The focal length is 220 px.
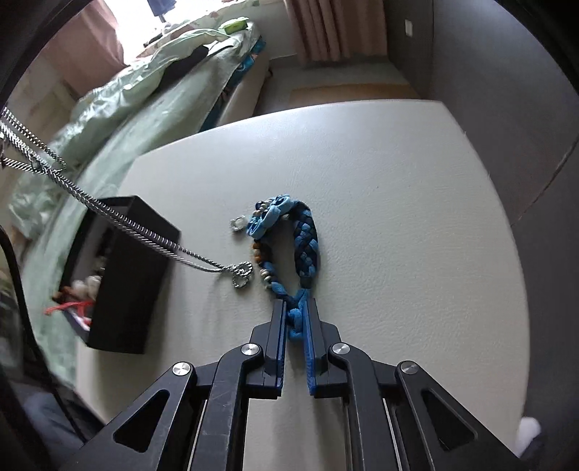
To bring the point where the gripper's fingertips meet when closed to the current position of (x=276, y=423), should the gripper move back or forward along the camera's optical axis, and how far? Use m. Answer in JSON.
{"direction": "back", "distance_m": 0.029}

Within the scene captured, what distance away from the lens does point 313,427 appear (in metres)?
0.10

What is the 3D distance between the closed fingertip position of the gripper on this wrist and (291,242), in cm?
4.4

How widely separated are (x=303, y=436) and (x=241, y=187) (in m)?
0.19

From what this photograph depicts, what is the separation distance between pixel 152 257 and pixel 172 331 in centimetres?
5.8

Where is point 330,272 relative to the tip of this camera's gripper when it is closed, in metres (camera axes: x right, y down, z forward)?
(0.021, -0.023, 0.002)

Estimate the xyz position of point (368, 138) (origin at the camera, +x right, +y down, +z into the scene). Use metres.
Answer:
(0.065, -0.094, 0.166)

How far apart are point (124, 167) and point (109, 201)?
211 mm

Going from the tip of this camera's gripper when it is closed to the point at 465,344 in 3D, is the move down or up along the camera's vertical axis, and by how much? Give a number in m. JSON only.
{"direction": "down", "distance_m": 0.017}

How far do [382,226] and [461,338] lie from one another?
86 mm

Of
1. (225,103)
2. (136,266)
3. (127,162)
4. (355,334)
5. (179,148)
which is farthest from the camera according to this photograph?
(225,103)

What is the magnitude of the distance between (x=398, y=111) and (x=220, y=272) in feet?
0.72

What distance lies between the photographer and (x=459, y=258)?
0.362 feet

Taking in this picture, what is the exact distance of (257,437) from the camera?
0.322ft

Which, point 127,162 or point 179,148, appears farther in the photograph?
point 127,162

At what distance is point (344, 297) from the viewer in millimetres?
123

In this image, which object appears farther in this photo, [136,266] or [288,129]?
[288,129]

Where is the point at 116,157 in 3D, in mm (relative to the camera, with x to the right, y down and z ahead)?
(-356, -186, 316)

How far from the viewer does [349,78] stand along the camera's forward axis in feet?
3.18

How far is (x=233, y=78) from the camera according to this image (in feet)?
2.07

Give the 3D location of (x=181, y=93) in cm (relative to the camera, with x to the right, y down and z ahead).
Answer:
(-26.8, -37.6, 39.3)

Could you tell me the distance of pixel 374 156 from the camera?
0.515ft

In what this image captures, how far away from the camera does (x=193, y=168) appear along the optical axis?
20.9cm

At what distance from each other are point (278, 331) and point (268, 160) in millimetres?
147

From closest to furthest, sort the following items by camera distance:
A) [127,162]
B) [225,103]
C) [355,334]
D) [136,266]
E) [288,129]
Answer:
[355,334], [136,266], [288,129], [127,162], [225,103]

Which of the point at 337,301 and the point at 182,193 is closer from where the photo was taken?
the point at 337,301

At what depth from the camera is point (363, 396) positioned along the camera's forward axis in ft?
0.17
